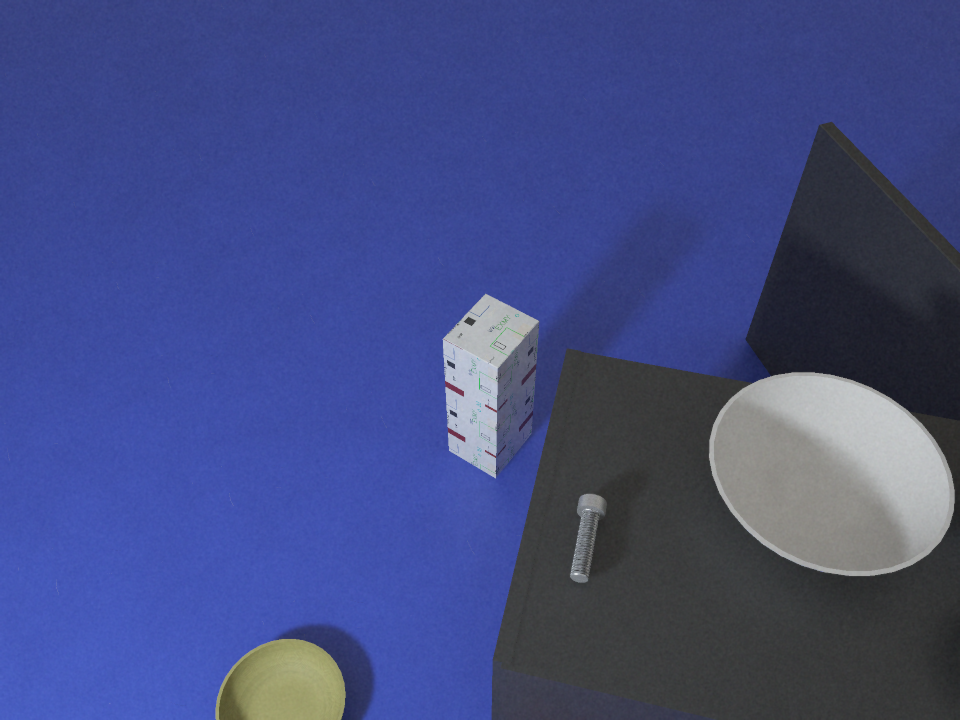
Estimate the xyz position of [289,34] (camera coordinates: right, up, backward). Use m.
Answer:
(-0.325, 0.555, -1.555)

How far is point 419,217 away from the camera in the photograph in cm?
126.7

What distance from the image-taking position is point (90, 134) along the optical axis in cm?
138.6

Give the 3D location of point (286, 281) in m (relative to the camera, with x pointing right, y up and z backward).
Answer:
(-0.252, 0.102, -1.191)

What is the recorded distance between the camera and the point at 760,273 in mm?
1196

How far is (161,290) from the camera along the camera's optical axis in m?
1.18

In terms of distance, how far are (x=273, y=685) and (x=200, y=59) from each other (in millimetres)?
1069

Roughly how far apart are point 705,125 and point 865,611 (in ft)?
3.21

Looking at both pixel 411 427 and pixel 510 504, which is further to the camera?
pixel 411 427

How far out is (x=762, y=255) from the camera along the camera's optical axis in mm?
1217

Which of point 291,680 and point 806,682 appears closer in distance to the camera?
point 806,682

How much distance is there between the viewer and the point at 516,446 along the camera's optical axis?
101.1 centimetres

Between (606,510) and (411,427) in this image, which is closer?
(606,510)

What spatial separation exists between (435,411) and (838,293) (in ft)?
1.49

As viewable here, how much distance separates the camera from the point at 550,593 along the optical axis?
0.57m

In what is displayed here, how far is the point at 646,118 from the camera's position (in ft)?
4.61

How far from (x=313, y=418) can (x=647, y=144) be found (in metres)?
0.67

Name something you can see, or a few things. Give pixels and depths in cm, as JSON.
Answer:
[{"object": "bowl", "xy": [831, 474], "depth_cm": 62.3}, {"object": "box", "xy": [490, 383], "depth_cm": 87.5}]
